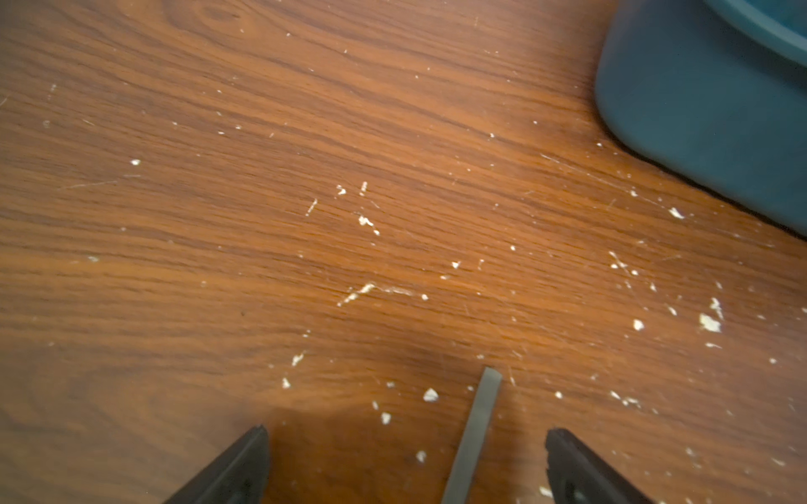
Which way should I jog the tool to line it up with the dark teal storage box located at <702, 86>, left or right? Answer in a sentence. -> Relative to the gripper, the dark teal storage box located at <702, 86> is on the right.
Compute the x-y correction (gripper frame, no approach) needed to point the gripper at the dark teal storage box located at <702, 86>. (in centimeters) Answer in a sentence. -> To center the dark teal storage box located at <702, 86> on the tool axis, the gripper moves 12.6cm to the right and 10.0cm up.
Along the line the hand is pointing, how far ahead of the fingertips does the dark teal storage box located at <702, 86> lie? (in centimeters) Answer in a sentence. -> Moving straight along its axis, the tool tip reaches the level of the dark teal storage box located at <702, 86> after 7.8cm.
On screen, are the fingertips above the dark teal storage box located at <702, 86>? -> No.
